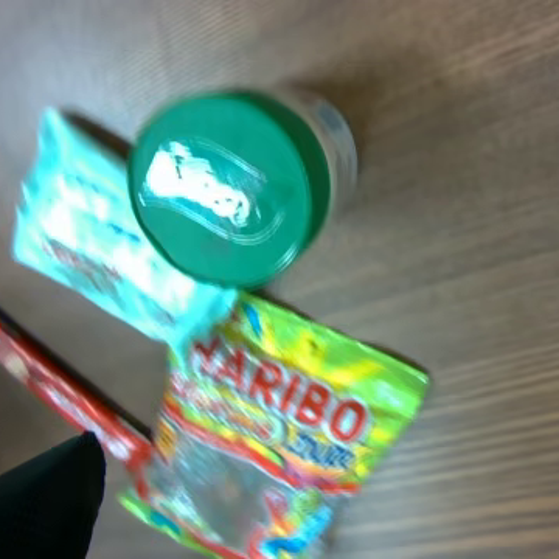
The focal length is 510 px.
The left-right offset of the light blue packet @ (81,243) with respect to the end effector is 13.6 centimetres to the left.
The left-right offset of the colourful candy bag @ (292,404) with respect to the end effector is 2.9 centimetres to the left.
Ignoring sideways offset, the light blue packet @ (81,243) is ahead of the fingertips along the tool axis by 16.8 centimetres.
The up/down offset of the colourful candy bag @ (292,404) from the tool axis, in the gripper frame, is 10.2 centimetres down.
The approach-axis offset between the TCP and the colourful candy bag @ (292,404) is 14.4 centimetres.
